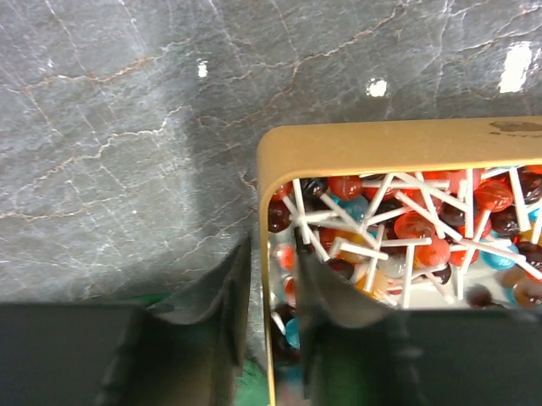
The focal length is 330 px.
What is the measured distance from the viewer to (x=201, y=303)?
81mm

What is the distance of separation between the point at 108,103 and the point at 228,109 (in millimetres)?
44

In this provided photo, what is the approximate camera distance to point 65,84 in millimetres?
118

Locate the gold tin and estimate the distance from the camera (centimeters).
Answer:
[389,139], 11.0 centimeters

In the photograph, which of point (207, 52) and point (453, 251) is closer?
point (207, 52)

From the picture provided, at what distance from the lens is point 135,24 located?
0.366ft

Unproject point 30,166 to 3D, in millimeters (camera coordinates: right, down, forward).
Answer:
(-98, -15, 131)

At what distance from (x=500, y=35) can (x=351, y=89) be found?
0.188 feet

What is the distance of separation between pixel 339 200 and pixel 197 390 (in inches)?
3.44

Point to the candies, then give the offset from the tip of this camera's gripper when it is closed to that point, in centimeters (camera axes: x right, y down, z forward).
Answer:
(406,229), offset (5.7, -0.8, -1.0)

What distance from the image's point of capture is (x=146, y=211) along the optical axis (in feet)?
0.473

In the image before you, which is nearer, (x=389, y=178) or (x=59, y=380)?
(x=59, y=380)

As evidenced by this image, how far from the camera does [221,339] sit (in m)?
0.100

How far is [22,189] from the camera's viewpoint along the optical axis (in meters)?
0.135

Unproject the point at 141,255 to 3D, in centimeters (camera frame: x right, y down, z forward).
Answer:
(-6.3, 2.4, 15.5)

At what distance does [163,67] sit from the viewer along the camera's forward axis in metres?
0.118

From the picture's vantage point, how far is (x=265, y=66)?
0.121 m

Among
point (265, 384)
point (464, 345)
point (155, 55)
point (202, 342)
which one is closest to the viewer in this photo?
point (464, 345)

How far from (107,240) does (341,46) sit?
0.419ft
